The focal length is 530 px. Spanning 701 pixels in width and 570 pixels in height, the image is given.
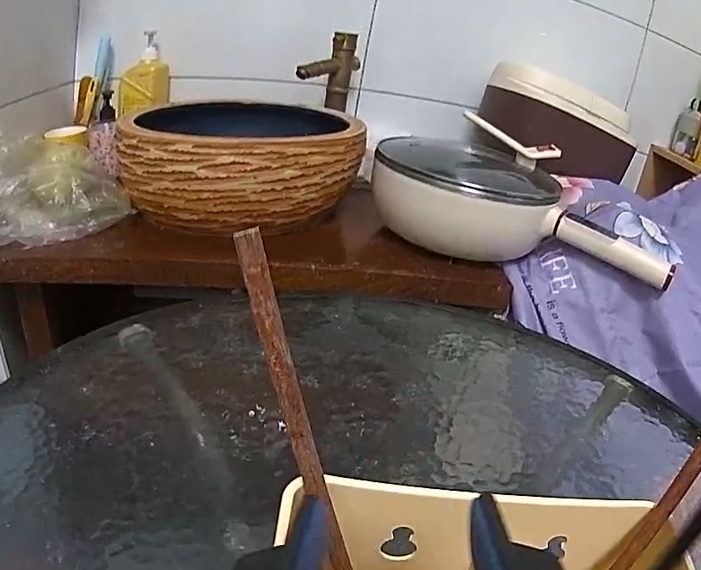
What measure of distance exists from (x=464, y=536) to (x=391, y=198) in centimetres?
59.3

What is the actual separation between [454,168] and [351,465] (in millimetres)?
472

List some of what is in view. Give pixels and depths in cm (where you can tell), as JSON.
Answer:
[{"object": "round glass table", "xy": [57, 480]}, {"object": "woven basin", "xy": [238, 161], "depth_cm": 63.2}, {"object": "white pan", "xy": [471, 195], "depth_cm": 65.9}, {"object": "wooden stand", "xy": [229, 266]}, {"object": "wooden spoon", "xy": [280, 385]}]

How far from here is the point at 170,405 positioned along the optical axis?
415mm

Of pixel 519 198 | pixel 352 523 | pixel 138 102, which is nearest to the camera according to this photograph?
pixel 352 523

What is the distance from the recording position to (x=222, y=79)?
983 mm

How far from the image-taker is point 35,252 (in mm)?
640

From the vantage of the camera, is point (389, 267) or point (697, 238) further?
point (697, 238)

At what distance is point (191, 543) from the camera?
298mm

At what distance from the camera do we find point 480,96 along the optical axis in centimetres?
104.0

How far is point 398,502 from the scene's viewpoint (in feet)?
0.55

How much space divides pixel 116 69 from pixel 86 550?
3.128ft

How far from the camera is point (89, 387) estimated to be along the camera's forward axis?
16.58 inches

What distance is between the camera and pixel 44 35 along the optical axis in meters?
0.76

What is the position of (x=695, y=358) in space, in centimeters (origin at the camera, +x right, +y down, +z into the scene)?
(46.7, 8.5, 60.3)

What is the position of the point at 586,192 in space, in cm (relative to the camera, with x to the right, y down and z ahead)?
(37.9, -16.2, 79.7)

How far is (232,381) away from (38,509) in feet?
0.67

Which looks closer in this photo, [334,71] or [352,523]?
[352,523]
